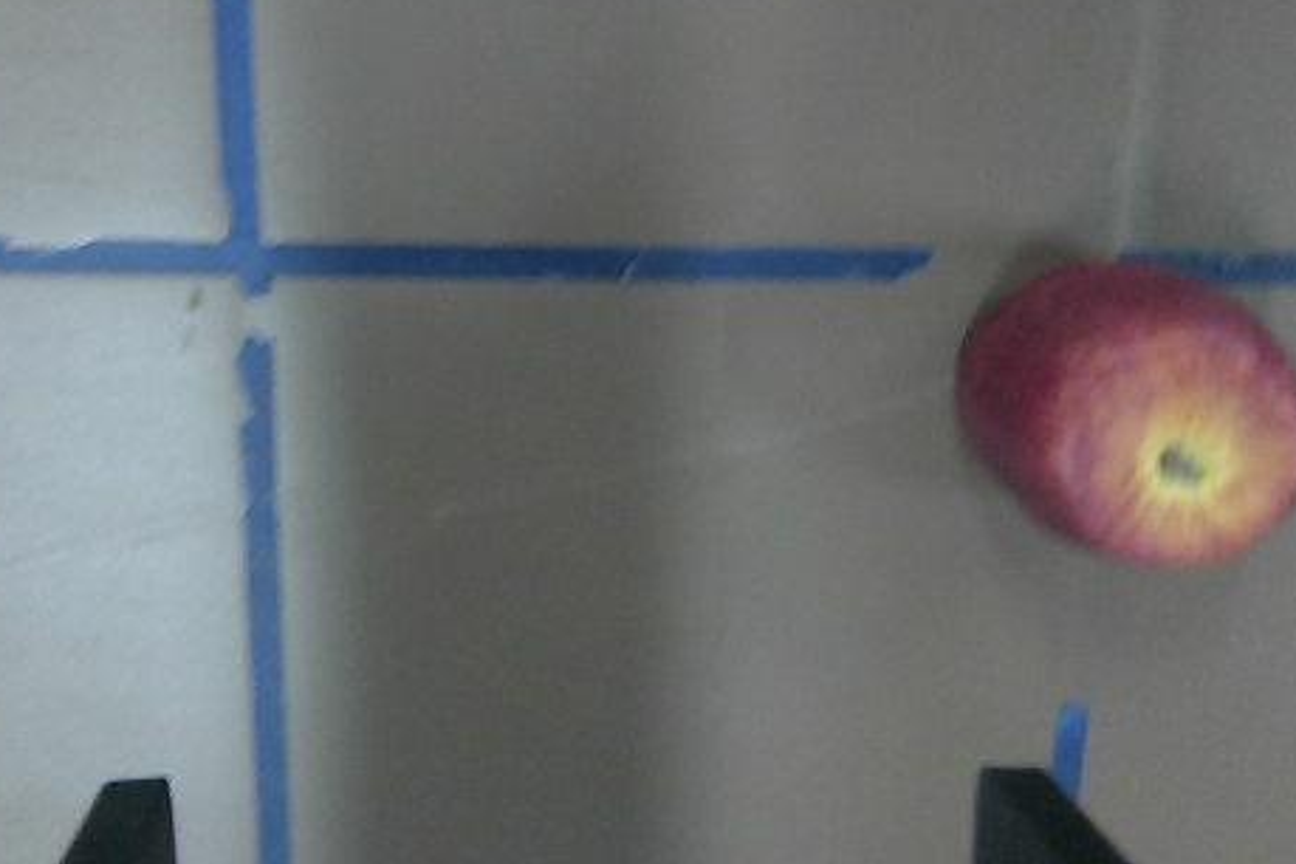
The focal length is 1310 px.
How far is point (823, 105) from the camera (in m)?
0.346
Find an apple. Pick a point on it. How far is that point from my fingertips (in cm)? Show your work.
Where the fingertips would meet: at (566, 799), depth ≈ 16.0 cm
Apple: at (1144, 416), depth ≈ 30.4 cm
Forward = object depth - fingertip depth = 30.4 - 16.0 = 14.4 cm
Right of the fingertips ≈ 14.5 cm
Down from the fingertips ≈ -3.7 cm
Distance = √(forward² + right² + down²) = √(14.4² + 14.5² + (-3.7)²) = 20.8 cm
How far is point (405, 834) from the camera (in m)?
0.391
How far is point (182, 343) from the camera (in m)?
0.355
